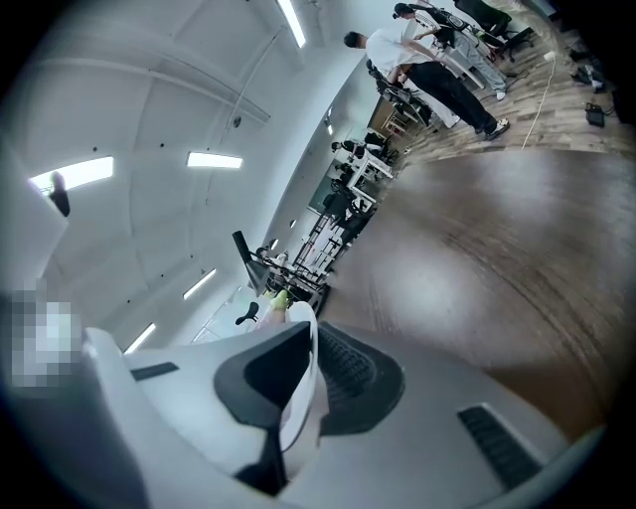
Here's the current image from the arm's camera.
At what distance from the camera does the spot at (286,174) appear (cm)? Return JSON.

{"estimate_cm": 364.0}

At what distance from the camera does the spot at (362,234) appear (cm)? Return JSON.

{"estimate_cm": 68.0}

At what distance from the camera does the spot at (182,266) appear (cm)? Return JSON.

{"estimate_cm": 339.3}

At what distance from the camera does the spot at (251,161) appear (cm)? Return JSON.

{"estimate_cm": 343.0}

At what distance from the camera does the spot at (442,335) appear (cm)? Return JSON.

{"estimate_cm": 13.4}

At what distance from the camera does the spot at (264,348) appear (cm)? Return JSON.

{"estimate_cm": 6.4}

